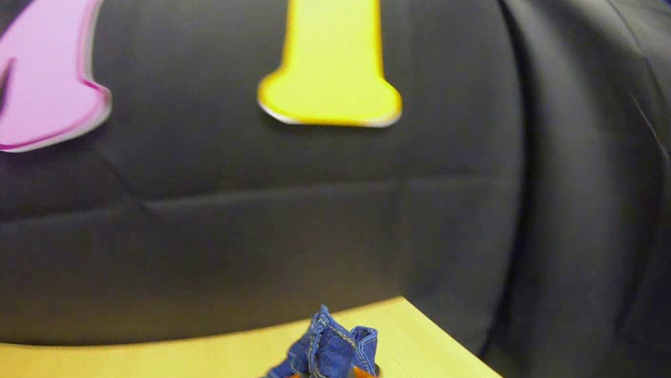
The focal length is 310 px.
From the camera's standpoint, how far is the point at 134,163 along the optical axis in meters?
0.244

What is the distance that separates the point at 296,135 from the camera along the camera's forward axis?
1.013 feet

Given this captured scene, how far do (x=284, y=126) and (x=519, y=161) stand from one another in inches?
16.12

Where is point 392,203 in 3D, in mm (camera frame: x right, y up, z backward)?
(74, -20, -387)

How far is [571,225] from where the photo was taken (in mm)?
398

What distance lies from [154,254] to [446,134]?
399mm

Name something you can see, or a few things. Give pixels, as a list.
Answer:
- waist (331, 354)

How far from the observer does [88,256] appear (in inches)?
9.46

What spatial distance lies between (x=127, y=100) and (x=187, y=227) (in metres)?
0.162

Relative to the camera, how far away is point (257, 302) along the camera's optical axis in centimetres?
35.8

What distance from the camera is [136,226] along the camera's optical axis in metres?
0.261

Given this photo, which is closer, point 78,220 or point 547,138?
point 78,220

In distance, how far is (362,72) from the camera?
0.318m

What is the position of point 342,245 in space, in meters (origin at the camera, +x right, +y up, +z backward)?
(0.009, -0.081, -0.378)

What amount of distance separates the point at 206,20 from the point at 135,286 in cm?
33.8

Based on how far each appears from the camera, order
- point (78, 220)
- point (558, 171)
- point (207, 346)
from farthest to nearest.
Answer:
point (558, 171) > point (207, 346) > point (78, 220)

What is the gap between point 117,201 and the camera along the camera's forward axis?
9.64 inches
